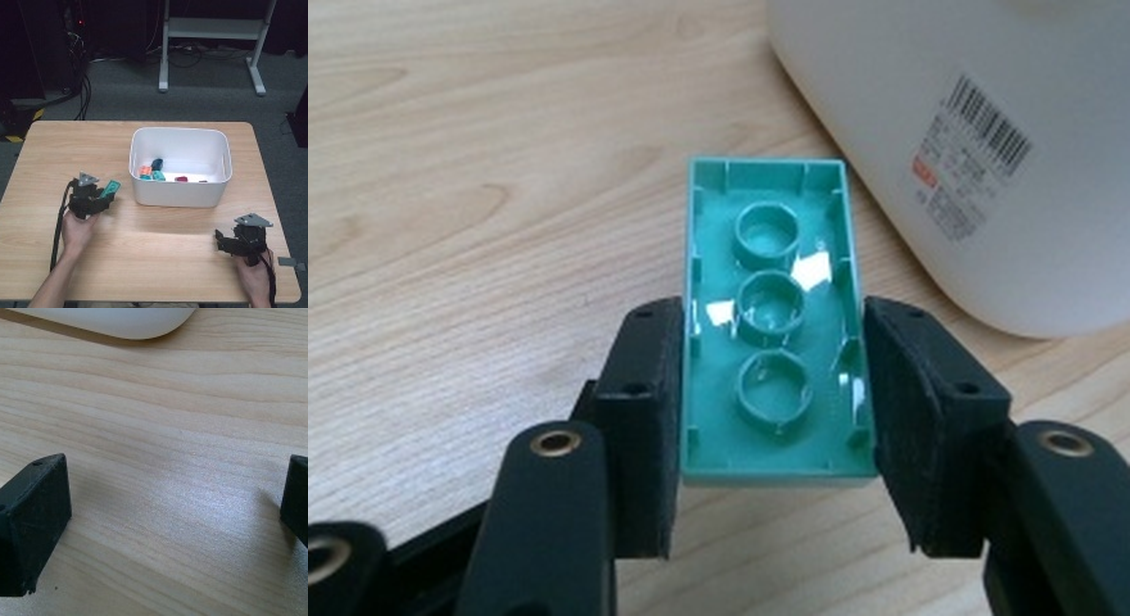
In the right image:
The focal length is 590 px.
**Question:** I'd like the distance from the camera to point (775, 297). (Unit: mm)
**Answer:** 110 mm

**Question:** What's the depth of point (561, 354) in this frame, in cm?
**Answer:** 15.4 cm

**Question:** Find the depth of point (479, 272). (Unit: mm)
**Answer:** 164 mm

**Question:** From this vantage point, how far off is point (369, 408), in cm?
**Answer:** 14.1 cm

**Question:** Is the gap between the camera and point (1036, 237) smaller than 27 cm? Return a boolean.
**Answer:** true

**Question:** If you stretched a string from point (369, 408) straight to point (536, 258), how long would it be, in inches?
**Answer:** 2.3 in

